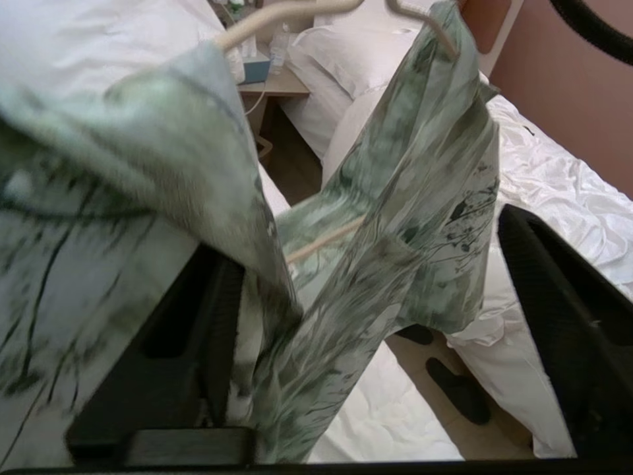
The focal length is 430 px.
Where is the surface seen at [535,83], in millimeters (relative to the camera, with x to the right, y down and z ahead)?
(1225, -863, 2338)

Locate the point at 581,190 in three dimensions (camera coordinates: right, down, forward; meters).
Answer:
(0.885, -0.155, 1.378)

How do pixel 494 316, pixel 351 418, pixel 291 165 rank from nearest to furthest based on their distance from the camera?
pixel 351 418 → pixel 494 316 → pixel 291 165

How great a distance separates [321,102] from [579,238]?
1.063m

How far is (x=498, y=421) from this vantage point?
4.820ft

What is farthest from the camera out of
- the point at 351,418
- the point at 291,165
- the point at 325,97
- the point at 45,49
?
the point at 291,165

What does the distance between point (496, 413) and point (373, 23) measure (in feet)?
5.614

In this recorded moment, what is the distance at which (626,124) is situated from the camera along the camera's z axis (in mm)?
2171

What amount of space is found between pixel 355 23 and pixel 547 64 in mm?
1153

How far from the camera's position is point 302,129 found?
1.834 metres

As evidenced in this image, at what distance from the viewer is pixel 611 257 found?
1.173 m

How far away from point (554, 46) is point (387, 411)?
2.287 meters

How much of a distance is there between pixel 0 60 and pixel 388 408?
92.5cm

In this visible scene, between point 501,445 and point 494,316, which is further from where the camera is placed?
point 501,445

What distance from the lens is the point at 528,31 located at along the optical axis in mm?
2258

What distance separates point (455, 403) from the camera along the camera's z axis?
1.485 m

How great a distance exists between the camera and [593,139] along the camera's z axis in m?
2.283

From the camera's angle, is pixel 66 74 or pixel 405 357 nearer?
pixel 66 74

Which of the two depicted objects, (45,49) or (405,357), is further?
(405,357)

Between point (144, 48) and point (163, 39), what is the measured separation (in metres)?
0.065

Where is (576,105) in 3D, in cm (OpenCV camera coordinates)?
(141.8, -71.7, 225.8)

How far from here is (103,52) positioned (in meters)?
0.892

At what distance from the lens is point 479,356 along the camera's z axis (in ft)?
3.965
